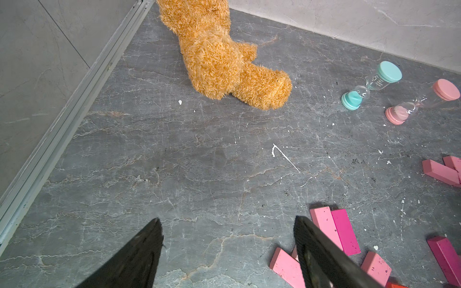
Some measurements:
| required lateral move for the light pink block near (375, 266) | Right |
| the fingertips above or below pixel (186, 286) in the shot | Above |
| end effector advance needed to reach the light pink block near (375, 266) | 7.2 cm |
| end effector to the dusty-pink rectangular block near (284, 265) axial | 6.5 cm |
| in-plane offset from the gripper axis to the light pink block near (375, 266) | Right: 21.9 cm, down: 18.3 cm |
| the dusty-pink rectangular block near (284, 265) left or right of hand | Right |
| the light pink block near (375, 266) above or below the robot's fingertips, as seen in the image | Below |
